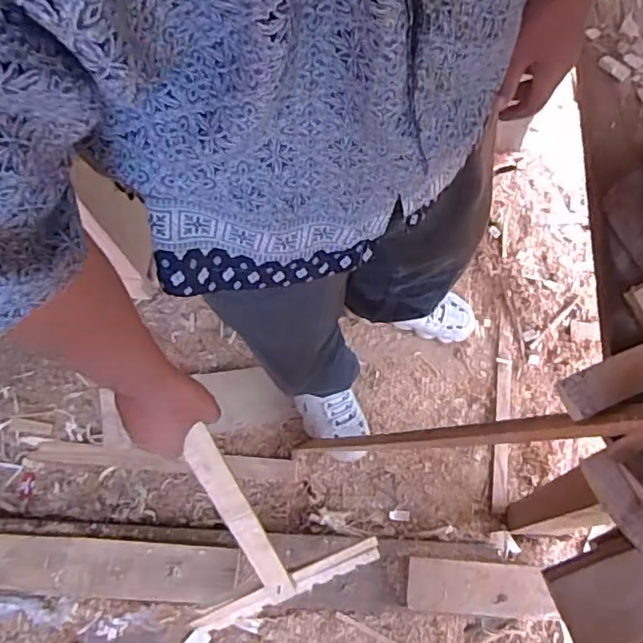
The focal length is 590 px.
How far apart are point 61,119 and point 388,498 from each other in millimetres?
1036

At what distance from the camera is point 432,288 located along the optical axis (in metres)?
1.009

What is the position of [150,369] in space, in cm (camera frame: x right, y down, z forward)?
(-14.6, 4.2, 52.0)

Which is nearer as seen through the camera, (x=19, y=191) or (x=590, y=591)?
(x=19, y=191)

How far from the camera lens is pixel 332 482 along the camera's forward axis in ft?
3.885

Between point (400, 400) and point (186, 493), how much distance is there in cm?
47.4

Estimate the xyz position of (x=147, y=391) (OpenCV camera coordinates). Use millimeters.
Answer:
(-154, 63, 537)

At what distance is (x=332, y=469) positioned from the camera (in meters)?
1.194

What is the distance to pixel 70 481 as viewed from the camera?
1.193 metres

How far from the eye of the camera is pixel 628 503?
17.79 inches

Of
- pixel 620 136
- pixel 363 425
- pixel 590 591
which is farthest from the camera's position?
pixel 363 425

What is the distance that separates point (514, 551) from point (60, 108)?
1.112m

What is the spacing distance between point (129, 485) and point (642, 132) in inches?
41.64

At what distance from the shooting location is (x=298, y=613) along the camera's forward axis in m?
1.092

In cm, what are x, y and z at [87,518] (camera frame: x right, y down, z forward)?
(-44.5, 37.9, 115.5)

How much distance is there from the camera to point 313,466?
118.8 centimetres

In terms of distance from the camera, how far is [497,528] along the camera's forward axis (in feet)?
3.695

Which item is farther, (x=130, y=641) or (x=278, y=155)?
(x=130, y=641)

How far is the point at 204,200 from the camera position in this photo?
47.0cm

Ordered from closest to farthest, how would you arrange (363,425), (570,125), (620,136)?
(620,136)
(363,425)
(570,125)

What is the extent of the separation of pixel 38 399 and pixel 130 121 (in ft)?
3.350

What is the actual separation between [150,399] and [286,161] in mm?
263

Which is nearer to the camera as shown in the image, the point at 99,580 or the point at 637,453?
the point at 637,453
